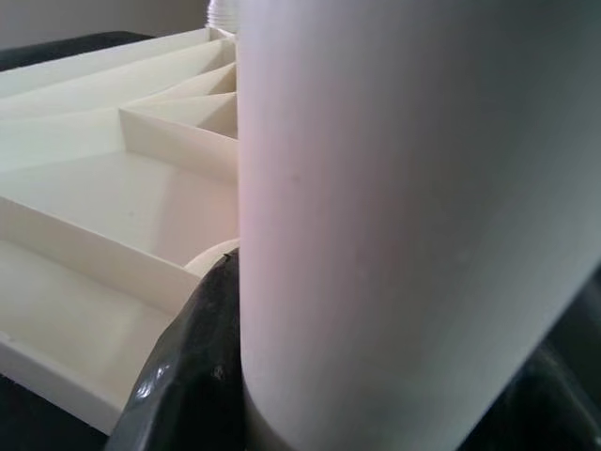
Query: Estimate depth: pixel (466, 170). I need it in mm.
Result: About 46 mm from the camera.
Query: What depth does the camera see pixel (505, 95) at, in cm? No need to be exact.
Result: Looks like 4 cm.
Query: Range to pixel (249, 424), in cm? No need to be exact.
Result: That's 6 cm.
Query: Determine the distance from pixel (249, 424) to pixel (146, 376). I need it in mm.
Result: ~18 mm
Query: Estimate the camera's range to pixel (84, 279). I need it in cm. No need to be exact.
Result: Roughly 15 cm.
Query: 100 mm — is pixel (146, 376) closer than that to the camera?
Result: Yes
